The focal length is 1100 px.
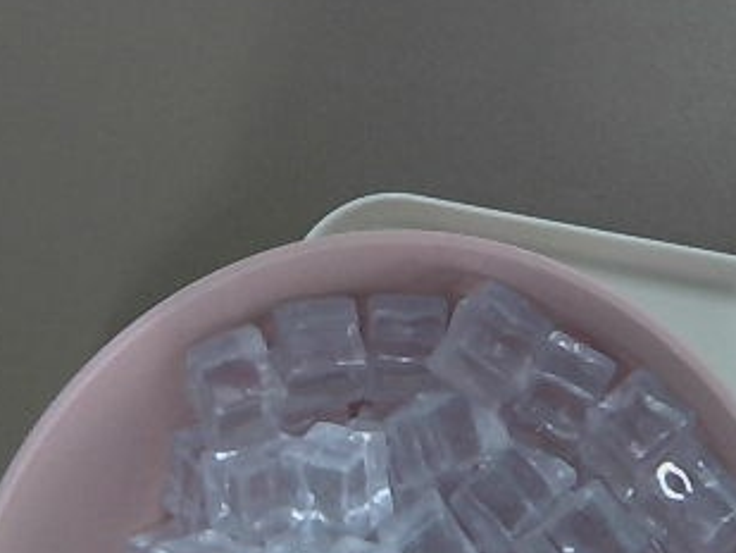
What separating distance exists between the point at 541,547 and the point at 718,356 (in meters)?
0.101

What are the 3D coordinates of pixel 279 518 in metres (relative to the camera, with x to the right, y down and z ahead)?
(-0.022, 0.062, 0.292)

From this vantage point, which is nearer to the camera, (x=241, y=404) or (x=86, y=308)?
(x=241, y=404)

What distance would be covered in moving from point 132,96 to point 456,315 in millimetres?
174

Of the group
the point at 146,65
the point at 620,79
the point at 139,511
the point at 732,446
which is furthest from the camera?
the point at 146,65

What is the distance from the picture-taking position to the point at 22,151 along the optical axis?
0.406 m

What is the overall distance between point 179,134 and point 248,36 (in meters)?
0.043

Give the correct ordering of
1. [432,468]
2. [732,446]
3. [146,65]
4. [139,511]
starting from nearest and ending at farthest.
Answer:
[732,446] → [432,468] → [139,511] → [146,65]

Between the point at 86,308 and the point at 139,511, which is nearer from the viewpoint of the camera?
the point at 139,511

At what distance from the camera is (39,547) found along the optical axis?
289mm

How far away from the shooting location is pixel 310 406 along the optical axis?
29.7 cm

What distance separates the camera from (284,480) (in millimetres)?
292

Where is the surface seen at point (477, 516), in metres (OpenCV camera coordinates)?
(0.029, 0.062, 0.290)

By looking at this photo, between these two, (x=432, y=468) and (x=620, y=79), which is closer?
(x=432, y=468)

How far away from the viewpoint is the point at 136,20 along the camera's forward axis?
0.410m

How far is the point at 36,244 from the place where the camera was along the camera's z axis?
0.397m

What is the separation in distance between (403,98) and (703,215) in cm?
11.2

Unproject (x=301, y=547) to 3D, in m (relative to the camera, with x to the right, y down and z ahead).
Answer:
(-0.016, 0.068, 0.288)

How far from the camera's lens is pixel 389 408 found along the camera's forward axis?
297 mm

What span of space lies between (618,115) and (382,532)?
16.8cm

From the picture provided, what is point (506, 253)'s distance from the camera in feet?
0.888

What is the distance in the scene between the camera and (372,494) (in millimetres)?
292

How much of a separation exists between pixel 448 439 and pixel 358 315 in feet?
0.133
